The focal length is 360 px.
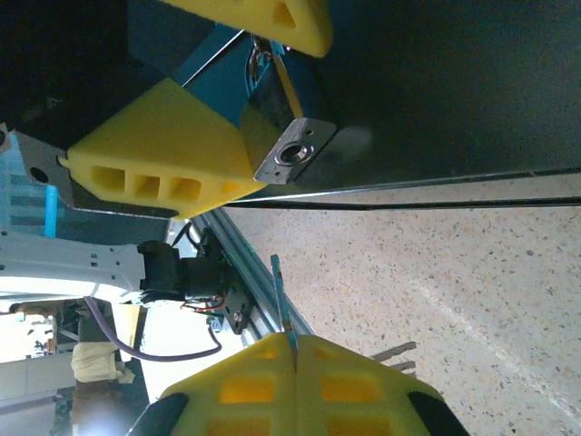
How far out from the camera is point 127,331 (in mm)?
1025

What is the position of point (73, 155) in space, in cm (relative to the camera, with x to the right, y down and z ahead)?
(-6.5, -2.0, 10.5)

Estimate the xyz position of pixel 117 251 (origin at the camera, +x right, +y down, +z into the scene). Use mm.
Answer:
(-217, 37, 440)

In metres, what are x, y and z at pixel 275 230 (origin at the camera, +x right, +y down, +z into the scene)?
(-0.021, 0.011, 0.452)

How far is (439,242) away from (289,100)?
0.20m

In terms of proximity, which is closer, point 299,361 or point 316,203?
point 299,361

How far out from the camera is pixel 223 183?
121mm

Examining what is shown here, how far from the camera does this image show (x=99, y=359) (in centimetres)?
293.4

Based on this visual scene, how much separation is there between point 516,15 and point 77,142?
0.12 m

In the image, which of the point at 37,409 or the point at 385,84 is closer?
the point at 385,84

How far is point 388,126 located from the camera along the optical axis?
0.09 m

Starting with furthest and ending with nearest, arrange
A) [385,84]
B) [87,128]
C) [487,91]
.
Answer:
[87,128] → [385,84] → [487,91]

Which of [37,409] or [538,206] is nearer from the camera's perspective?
[538,206]

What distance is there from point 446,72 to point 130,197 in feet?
0.33

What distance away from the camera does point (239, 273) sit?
0.53m

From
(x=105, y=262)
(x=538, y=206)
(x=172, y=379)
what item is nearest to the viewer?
(x=538, y=206)

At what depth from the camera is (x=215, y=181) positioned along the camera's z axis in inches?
4.68

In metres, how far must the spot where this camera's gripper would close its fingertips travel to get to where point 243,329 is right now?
0.44

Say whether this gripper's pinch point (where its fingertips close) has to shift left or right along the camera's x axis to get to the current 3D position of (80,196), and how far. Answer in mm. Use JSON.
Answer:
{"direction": "left", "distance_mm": 72}

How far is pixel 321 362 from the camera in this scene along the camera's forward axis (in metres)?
0.07

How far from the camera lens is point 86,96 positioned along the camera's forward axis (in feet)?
0.39

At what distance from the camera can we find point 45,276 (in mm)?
371

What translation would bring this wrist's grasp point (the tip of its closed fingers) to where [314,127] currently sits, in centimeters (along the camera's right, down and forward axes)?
(0.5, -6.2, 1.2)

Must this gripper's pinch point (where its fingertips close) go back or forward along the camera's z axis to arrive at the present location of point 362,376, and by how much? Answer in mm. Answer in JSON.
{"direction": "back", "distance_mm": 22}

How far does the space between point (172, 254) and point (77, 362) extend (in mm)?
3070

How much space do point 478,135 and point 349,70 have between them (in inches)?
1.78

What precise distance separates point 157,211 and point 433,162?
3.69 inches
